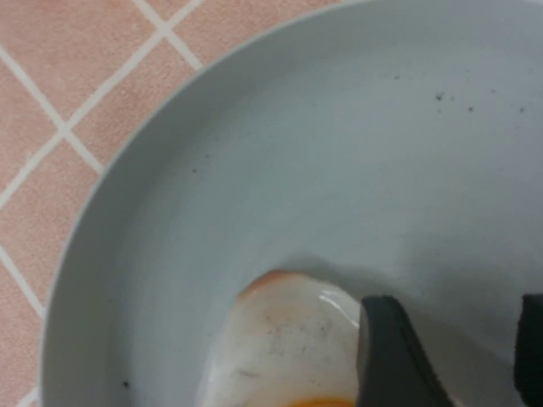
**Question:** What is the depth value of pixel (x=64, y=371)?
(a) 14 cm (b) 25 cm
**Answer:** (a) 14 cm

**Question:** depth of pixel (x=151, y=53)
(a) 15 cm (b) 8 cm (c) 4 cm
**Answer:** (a) 15 cm

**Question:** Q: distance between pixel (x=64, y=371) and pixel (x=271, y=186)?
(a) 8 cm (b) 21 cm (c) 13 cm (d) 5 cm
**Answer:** (a) 8 cm

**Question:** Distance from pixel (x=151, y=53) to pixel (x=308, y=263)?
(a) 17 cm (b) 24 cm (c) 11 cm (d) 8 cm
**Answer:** (d) 8 cm

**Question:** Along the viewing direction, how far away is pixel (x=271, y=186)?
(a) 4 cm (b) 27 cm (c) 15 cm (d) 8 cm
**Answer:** (c) 15 cm

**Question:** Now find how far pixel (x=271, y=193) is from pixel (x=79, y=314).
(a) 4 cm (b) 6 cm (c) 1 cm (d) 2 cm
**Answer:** (b) 6 cm

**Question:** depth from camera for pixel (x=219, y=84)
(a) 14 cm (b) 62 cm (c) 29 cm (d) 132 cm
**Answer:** (a) 14 cm

